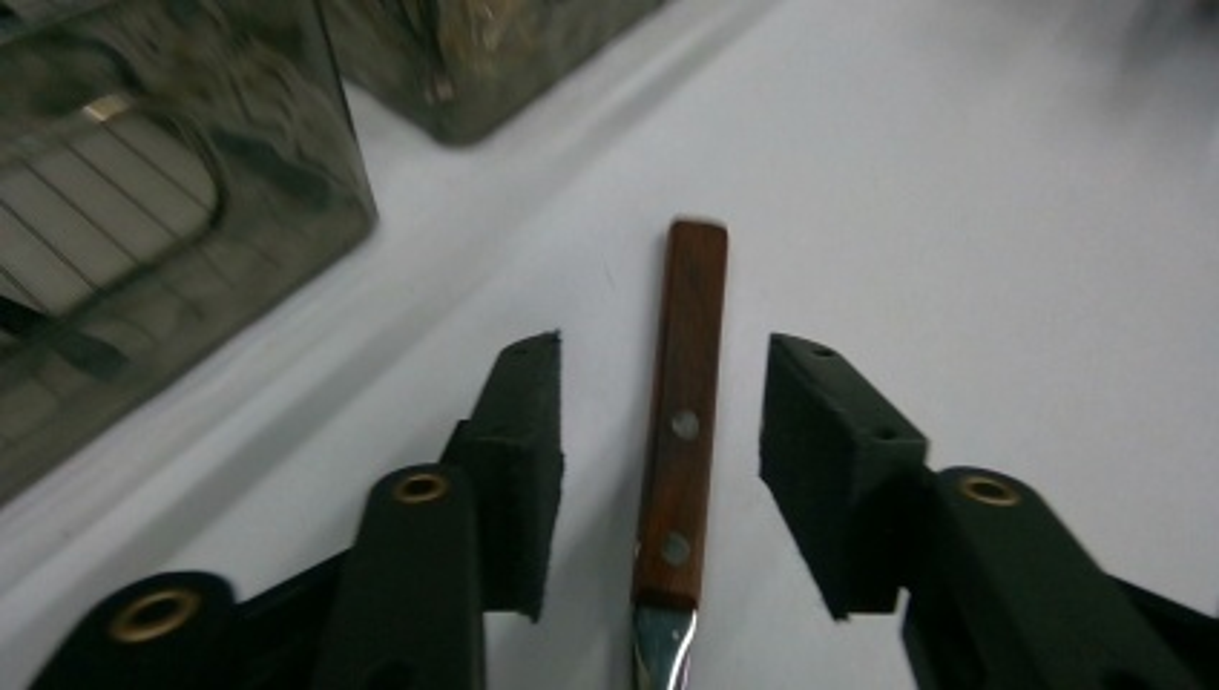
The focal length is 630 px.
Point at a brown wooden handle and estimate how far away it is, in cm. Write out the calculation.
Position in the image: (682, 380)
Edges: (655, 412), (715, 417)
Size in pixels = √((715 − 655)² + (417 − 412)²) = 60 px
True size ≈ 1.4 cm
Distance = focal length × true size ÷ size in pixels = 630 × 1.4 ÷ 60 = 14.7 cm
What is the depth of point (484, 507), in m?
0.072
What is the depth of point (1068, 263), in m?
0.190
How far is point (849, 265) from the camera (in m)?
0.179
